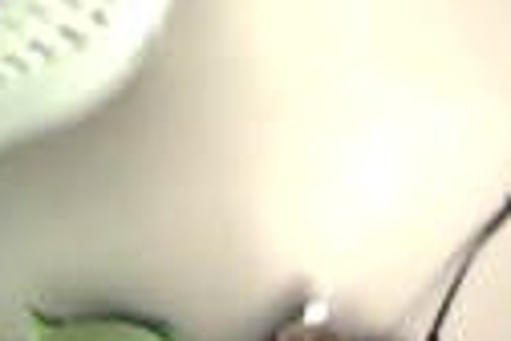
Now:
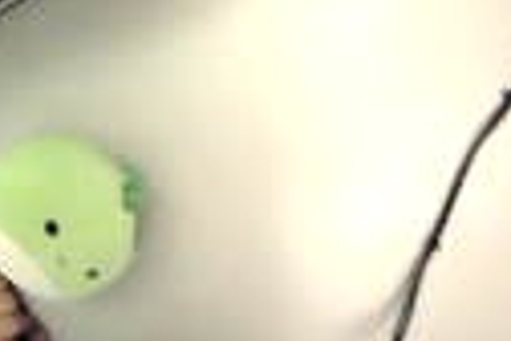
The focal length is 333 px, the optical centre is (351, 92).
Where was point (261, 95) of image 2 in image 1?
[277, 243]
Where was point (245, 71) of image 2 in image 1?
[259, 220]
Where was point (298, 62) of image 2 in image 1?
[313, 209]
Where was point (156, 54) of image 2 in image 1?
[158, 200]
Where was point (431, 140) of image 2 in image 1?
[434, 264]
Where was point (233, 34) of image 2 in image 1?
[242, 180]
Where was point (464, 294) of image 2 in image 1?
out of view
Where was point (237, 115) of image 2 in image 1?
[254, 262]
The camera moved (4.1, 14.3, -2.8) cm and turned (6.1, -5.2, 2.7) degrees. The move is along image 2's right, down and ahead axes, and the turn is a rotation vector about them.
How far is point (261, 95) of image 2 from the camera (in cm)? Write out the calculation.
Same point in image 1: (277, 243)
Lens distortion: too large to triangulate
Depth by eye ≈ 25.8 cm
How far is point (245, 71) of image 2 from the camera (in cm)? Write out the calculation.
Same point in image 1: (259, 220)
Lens distortion: too large to triangulate
Depth by eye ≈ 25.9 cm
